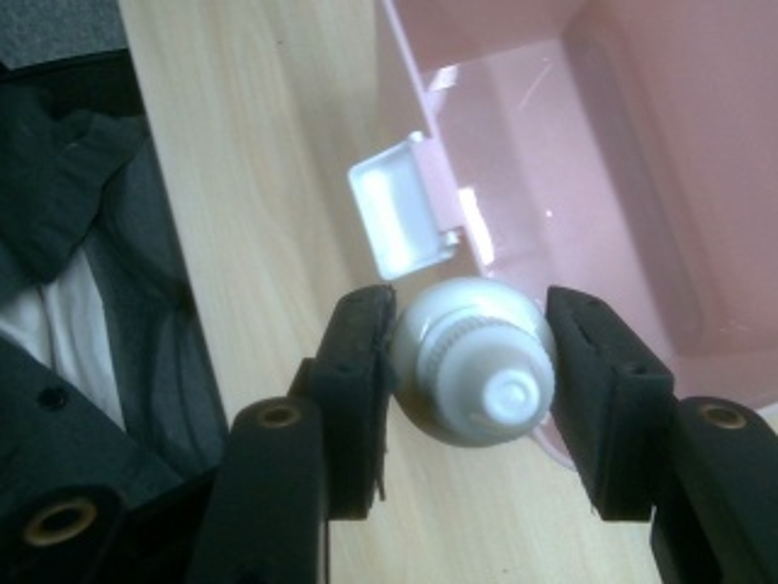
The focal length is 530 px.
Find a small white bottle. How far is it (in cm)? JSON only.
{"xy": [472, 339], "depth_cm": 8.1}
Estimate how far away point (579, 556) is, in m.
0.294
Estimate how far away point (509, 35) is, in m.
0.300
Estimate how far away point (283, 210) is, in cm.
29.8
